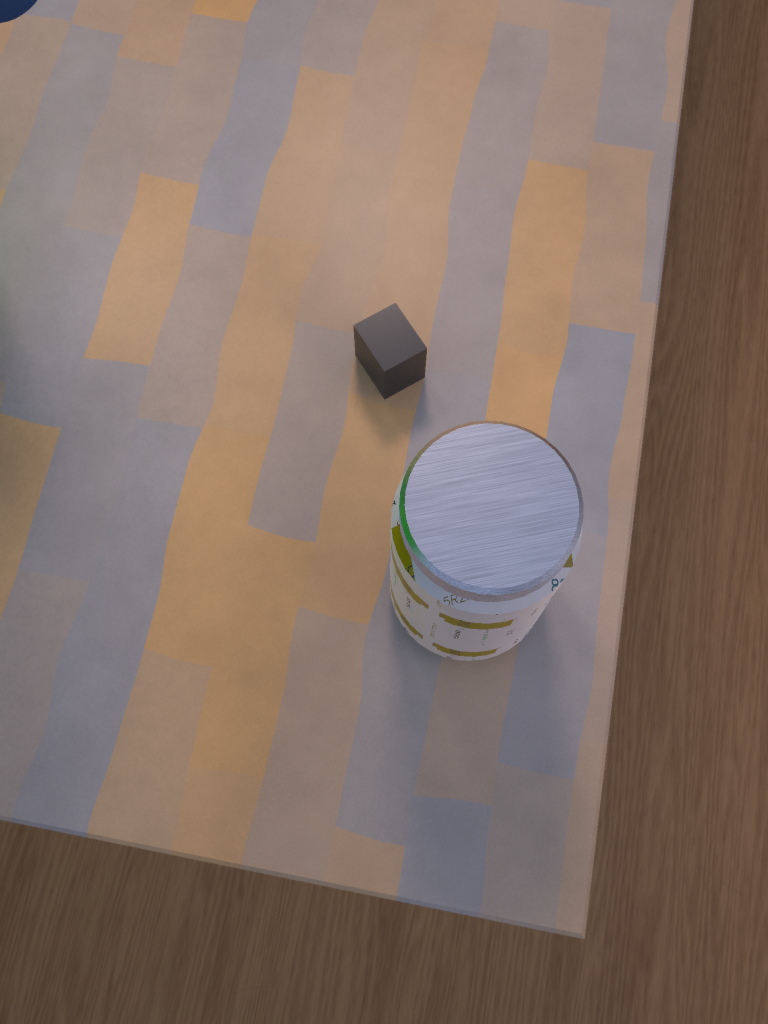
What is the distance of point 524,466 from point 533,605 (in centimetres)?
5.3

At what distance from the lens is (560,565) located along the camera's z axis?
357 millimetres

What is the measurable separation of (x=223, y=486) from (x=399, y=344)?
113 mm

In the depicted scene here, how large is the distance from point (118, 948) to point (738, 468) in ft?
2.839

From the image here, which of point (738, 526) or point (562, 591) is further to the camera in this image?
point (738, 526)

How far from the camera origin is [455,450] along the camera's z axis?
370 mm

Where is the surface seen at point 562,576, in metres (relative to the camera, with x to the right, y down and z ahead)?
(0.067, 0.024, 0.374)

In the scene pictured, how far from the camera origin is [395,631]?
47.4 cm

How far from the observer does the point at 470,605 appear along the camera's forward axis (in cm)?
36.9

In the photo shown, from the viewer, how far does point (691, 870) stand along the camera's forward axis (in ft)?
3.391

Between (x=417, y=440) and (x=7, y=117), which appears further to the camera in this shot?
(x=7, y=117)

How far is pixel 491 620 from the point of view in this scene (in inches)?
14.98

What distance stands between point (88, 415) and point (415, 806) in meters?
0.254

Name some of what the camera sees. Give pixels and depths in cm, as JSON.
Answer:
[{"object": "block", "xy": [390, 350], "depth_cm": 48.6}]

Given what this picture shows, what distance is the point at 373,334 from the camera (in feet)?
1.603

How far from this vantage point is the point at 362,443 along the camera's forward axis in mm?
505

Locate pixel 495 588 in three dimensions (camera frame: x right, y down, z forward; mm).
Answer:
(40, 27, 353)
